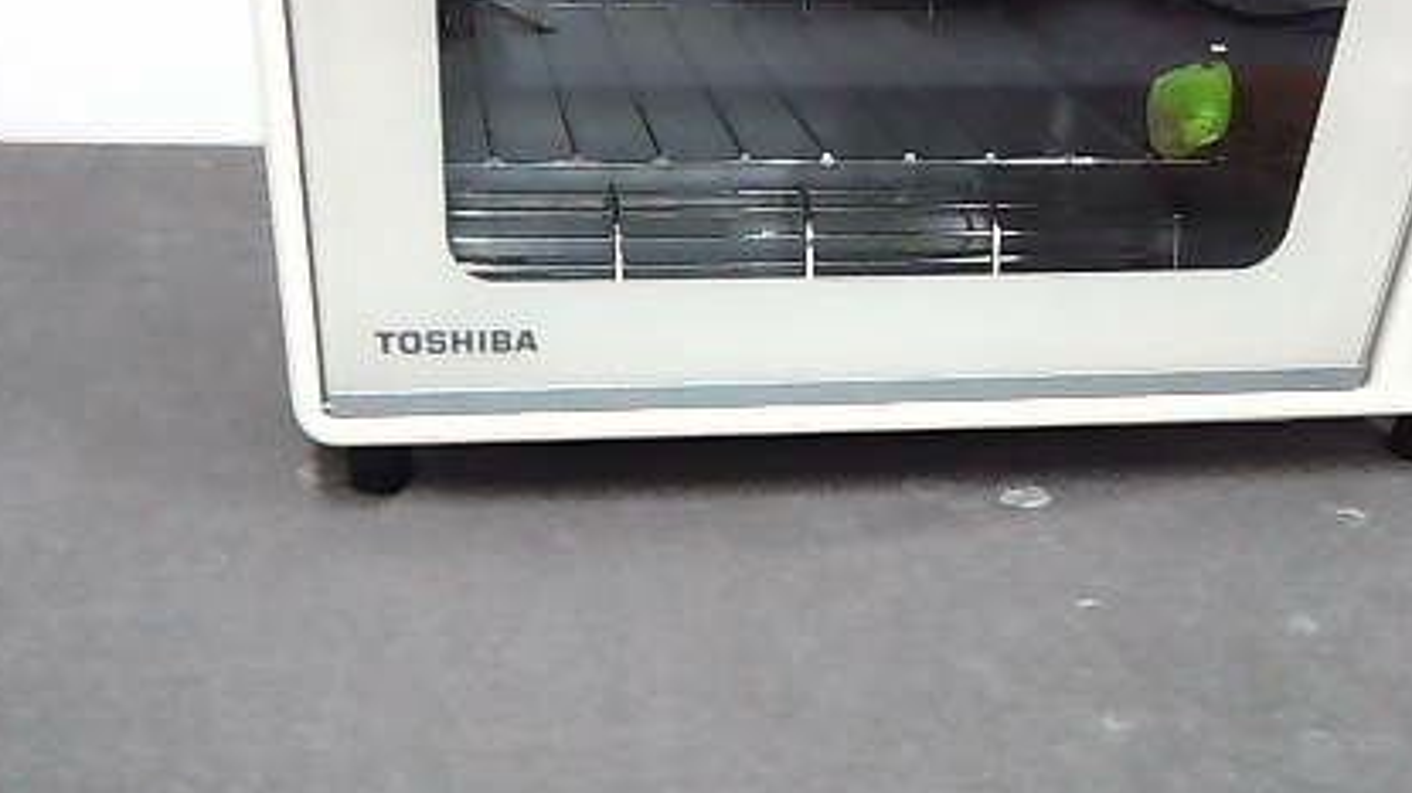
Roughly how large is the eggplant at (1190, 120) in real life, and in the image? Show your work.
Physical size ≈ 2.3 cm
Edges: (1190, 66), (1190, 158)
Size in pixels = 158 - 66 = 92 px
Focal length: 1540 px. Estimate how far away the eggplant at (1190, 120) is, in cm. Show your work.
Distance = focal length * physical size / size in pixels = 1540 * 2.3 / 92 = 38.5 cm
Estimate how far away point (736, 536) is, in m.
0.428
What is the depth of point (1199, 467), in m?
0.470
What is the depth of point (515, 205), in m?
0.383
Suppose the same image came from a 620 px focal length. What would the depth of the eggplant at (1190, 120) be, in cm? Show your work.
Distance = focal length * physical size / size in pixels = 620 * 2.3 / 92 = 15.5 cm
